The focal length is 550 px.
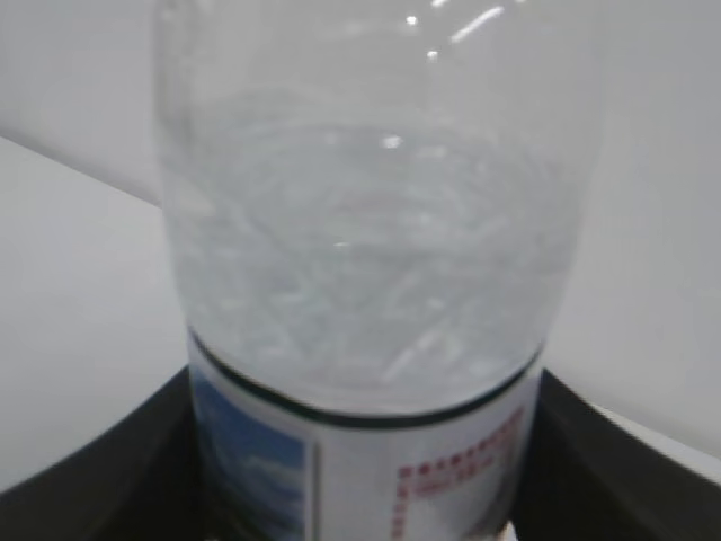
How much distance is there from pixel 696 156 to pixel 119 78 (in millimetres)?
481

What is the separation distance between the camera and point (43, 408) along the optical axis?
0.34 meters

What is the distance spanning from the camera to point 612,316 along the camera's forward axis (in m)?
0.40

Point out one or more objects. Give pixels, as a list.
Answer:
- bottle (372, 283)

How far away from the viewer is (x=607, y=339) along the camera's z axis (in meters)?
0.41

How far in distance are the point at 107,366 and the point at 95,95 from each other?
0.30 metres

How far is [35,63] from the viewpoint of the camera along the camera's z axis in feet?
1.88

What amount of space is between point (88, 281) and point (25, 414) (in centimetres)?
15.0

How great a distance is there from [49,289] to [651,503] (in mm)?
475

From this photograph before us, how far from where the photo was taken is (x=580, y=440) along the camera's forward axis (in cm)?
7.3

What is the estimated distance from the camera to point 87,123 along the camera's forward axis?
0.57 meters

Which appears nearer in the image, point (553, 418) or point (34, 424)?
point (553, 418)

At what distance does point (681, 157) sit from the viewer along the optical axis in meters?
0.34

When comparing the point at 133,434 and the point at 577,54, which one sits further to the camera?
the point at 577,54

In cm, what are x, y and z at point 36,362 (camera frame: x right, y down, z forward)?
(-21.8, 7.4, 37.3)

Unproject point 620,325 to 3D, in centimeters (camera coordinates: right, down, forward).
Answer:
(18.3, 5.3, 39.7)

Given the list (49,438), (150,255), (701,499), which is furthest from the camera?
(150,255)

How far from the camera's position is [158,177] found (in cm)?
54.3
